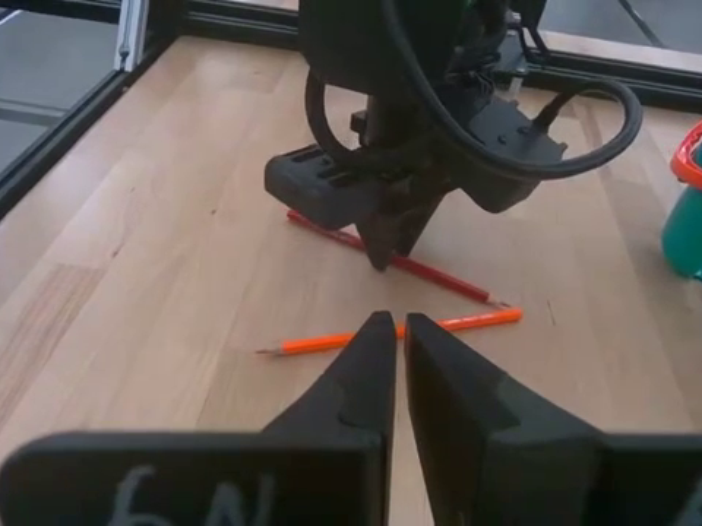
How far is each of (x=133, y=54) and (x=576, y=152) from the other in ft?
1.558

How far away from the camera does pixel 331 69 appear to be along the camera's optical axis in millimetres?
179

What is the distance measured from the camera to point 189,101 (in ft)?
1.570

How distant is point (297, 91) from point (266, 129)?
84 mm

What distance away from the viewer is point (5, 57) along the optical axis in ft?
7.146

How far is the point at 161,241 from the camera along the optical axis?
343 millimetres

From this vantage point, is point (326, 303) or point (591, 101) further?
point (591, 101)

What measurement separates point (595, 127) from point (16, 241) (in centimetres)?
54.9

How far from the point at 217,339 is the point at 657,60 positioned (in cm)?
69.7

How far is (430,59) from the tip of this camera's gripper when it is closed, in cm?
12.4

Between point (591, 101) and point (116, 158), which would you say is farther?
point (591, 101)

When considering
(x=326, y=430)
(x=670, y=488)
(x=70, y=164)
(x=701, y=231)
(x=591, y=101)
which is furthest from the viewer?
(x=591, y=101)

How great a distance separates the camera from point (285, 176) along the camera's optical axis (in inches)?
9.92

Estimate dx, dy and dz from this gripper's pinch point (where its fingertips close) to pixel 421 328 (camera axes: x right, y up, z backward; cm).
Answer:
(0.2, 0.5, 1.3)

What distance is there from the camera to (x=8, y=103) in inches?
75.62

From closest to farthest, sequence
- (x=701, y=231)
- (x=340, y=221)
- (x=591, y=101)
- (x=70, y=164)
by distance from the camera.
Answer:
1. (x=340, y=221)
2. (x=701, y=231)
3. (x=70, y=164)
4. (x=591, y=101)

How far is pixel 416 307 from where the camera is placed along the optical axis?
1.052 feet

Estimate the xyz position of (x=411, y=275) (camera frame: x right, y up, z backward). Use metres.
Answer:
(0.044, -0.009, -0.340)

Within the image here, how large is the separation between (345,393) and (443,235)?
0.315 m

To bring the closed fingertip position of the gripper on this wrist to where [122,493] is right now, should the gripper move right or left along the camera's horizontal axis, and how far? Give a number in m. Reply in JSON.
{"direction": "left", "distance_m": 0.029}

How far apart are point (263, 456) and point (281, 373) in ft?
0.823

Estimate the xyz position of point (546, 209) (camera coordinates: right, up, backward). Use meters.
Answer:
(0.168, 0.046, -0.406)

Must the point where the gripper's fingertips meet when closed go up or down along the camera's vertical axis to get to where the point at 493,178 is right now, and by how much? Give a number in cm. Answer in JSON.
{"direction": "up", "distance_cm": 6.1}

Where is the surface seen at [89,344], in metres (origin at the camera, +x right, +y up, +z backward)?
(-0.153, -0.048, -0.281)

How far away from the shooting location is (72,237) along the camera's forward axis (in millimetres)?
339

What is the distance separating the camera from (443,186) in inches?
10.90

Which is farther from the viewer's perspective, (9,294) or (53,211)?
(53,211)
